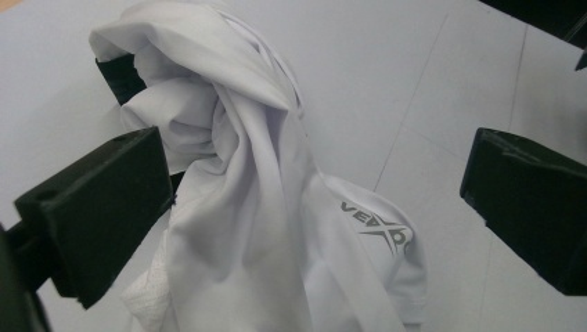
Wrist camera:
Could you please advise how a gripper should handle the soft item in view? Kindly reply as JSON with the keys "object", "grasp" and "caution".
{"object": "white fabric garment", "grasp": "pinch a raised fold gently between the jaws", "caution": "lift slowly so the fabric does not snag or slip"}
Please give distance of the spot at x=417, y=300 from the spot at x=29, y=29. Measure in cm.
32.9cm.
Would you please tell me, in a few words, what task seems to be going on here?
Possibly picking up or folding clothing.
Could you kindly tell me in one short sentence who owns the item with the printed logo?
I'm sorry, but I can't tell who owns it from the photo.
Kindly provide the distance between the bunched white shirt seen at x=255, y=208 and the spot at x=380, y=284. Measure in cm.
6.3cm.
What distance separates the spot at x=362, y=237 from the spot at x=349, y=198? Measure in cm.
2.8cm.
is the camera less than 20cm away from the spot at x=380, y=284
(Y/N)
Y.
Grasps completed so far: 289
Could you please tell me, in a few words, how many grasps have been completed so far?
289 grasps.
